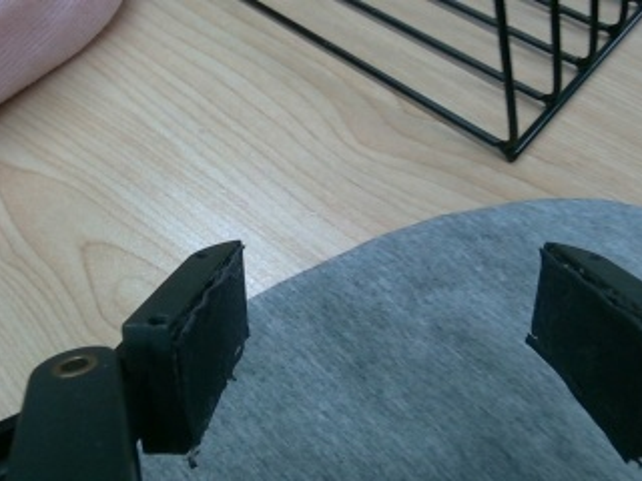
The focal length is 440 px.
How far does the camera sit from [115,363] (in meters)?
0.064

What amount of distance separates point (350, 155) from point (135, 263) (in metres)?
0.084

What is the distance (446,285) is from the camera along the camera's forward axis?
128mm

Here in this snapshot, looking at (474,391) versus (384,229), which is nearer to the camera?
(474,391)

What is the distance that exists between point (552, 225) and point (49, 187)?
0.176 meters

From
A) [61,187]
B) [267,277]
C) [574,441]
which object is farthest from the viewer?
[61,187]

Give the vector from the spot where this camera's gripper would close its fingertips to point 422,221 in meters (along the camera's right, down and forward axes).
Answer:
(0.018, -0.013, 0.037)

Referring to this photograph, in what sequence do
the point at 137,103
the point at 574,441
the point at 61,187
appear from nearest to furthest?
the point at 574,441 → the point at 61,187 → the point at 137,103

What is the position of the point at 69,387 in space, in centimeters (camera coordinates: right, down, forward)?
(-3.3, 1.9, 5.9)

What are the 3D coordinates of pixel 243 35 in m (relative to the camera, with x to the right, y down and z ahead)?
(-0.035, -0.095, 0.203)

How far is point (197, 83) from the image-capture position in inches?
7.41

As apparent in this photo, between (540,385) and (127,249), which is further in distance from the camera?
(127,249)

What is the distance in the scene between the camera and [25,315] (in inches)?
5.49

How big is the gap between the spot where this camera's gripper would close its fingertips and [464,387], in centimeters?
4.0

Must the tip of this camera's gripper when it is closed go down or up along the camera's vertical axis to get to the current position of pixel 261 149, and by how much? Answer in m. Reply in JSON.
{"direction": "up", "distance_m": 0.041}

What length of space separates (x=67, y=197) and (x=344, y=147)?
0.101m

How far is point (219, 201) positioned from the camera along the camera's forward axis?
157 millimetres

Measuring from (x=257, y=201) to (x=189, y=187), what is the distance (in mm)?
26

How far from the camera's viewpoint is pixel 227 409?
11.7cm

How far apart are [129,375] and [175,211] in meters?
0.098

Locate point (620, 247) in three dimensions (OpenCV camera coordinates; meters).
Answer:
(0.095, 0.002, 0.132)

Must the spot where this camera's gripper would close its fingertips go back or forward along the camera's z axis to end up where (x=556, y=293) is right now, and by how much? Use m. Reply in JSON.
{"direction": "back", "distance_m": 0.027}

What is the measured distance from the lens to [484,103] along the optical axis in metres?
0.173

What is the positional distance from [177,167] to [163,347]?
0.115 meters

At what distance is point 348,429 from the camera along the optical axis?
112 mm

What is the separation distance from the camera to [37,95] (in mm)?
189
